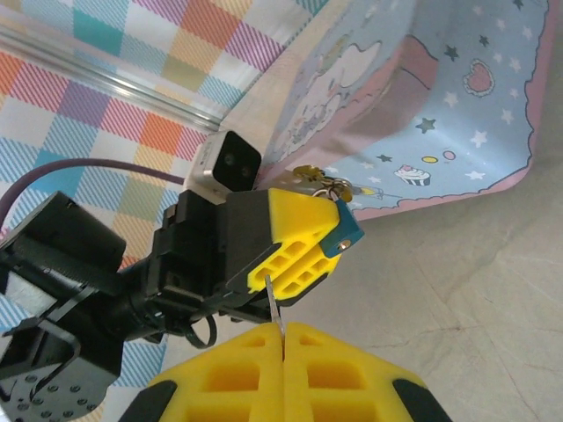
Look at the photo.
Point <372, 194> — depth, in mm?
~194 mm
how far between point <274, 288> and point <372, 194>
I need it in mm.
~78 mm
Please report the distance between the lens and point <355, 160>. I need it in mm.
~169 mm
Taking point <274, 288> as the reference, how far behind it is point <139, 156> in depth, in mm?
~608 mm
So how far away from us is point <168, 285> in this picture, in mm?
~186 mm
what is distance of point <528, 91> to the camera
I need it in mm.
~148 mm
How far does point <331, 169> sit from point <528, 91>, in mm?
~93 mm
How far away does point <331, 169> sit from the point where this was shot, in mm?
~185 mm
